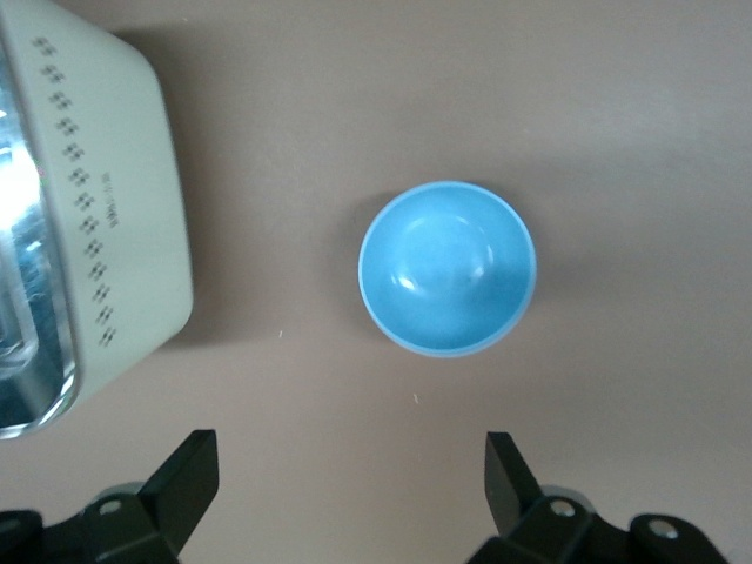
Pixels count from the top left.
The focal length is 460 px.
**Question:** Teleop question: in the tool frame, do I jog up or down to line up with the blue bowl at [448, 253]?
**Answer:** Move the gripper up.

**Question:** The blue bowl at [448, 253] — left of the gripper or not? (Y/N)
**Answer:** N

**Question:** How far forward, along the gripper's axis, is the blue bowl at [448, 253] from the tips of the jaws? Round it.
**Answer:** 0.22 meters more.

